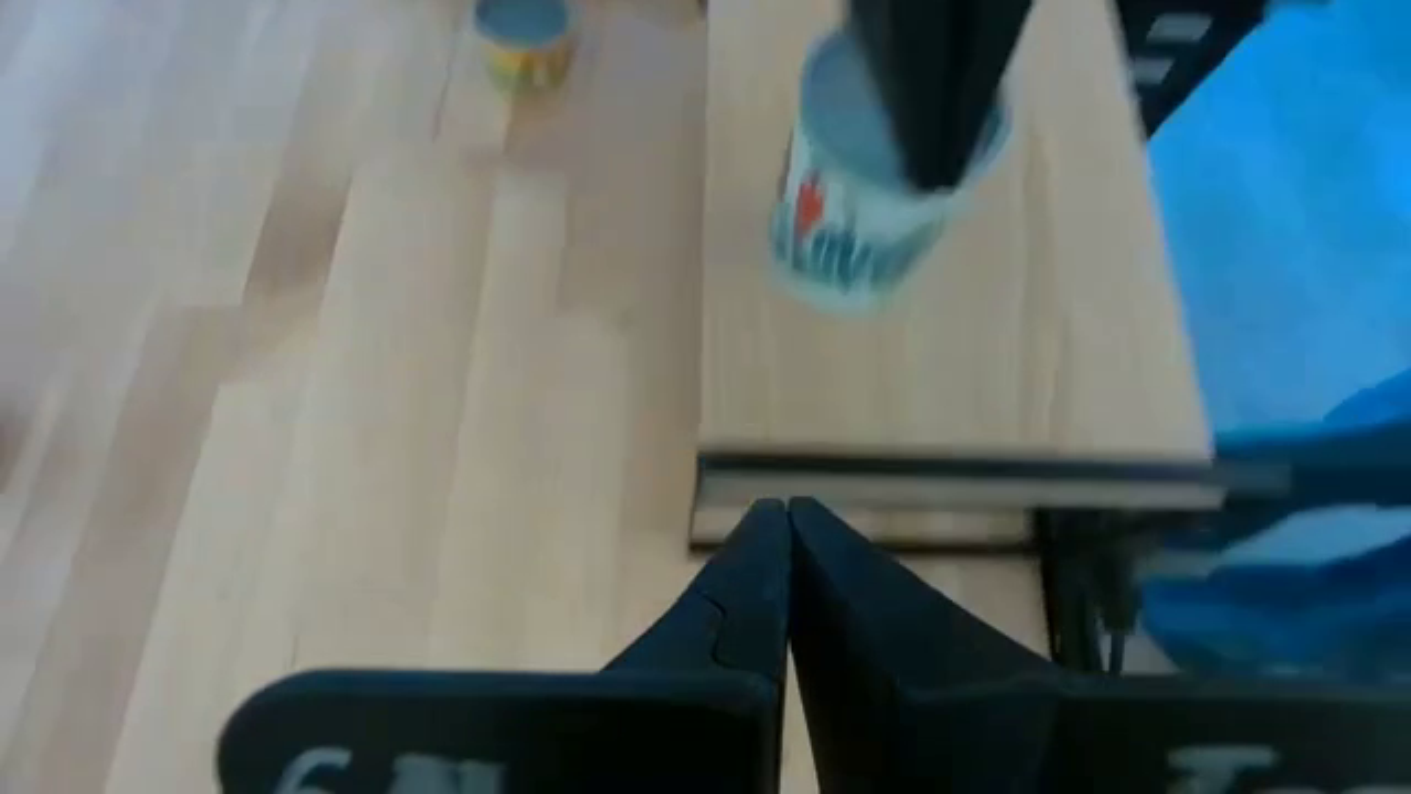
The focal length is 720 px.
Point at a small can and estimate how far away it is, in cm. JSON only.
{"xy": [525, 36], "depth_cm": 46.7}
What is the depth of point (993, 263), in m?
0.292
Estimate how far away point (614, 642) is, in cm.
37.4
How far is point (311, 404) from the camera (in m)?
0.407
